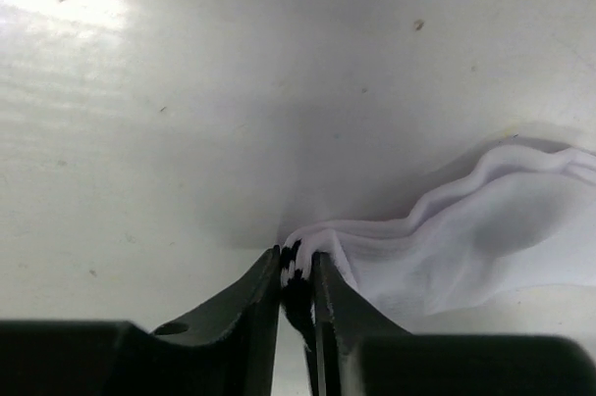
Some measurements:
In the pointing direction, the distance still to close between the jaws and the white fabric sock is 1.7 centimetres.
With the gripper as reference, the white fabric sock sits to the right.
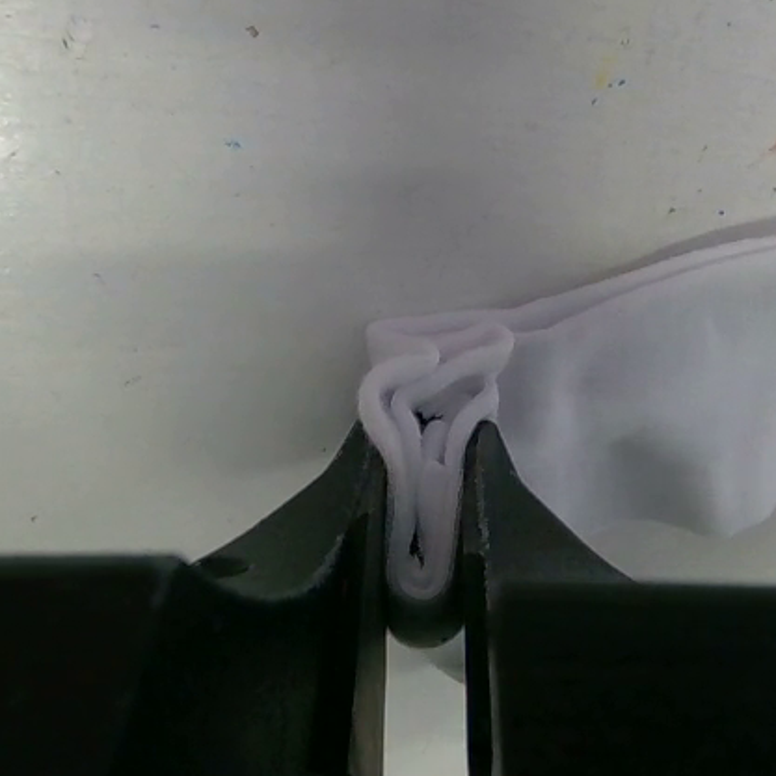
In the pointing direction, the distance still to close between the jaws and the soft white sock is 2.8 centimetres.
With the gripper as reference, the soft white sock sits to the right.
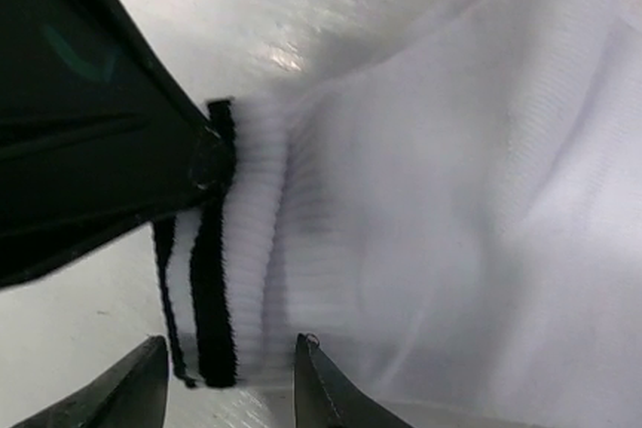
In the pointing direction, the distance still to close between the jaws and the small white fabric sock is 1.7 centimetres.
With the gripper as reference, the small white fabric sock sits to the right.
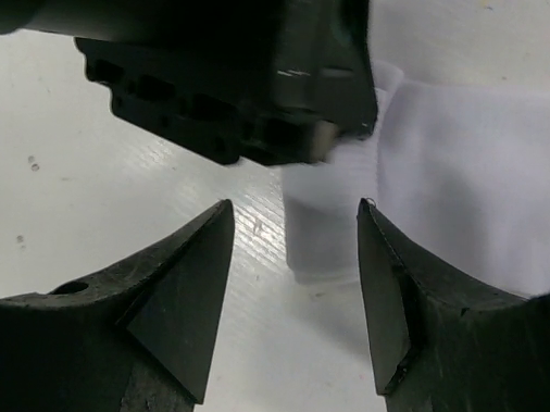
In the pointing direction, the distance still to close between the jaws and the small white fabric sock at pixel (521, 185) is 2.6 centimetres.
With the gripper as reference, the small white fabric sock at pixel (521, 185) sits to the right.
